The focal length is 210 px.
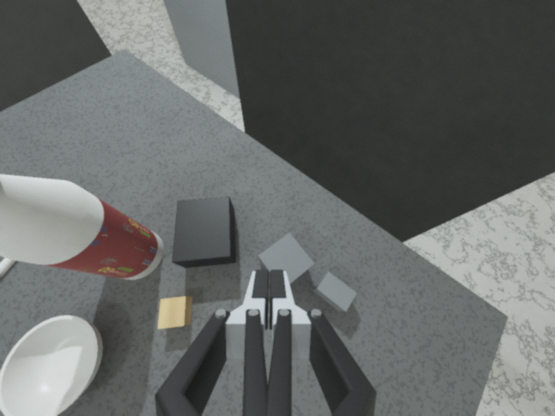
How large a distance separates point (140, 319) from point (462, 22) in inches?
22.25

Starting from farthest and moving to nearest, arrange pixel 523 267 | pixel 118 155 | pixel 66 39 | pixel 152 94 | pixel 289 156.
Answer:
1. pixel 523 267
2. pixel 289 156
3. pixel 66 39
4. pixel 152 94
5. pixel 118 155

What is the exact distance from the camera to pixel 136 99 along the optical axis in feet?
1.207

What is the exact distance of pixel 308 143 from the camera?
70.8cm

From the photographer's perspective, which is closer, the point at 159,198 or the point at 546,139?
the point at 159,198

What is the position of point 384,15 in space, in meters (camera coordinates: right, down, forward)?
(0.176, -0.317, 0.351)

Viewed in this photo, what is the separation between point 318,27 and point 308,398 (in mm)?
596

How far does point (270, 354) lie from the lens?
0.733ft

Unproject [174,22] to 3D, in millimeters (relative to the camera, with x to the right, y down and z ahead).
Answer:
(-647, -1171, 1345)

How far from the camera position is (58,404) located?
0.190 metres

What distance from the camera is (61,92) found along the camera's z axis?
0.369 m

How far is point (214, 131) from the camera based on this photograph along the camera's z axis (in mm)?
344

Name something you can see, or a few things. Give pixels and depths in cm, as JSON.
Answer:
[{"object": "block", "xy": [286, 257], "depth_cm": 22.3}, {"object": "bowl", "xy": [50, 367], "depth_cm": 21.0}, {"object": "bottle", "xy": [72, 230], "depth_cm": 14.5}, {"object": "box", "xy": [205, 232], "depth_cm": 23.3}]

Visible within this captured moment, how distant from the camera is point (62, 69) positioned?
1.575 feet

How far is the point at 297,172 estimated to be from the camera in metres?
0.317

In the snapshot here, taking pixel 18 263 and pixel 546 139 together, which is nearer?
pixel 18 263

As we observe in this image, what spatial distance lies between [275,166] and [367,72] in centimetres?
30.2

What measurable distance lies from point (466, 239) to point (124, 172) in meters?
1.466
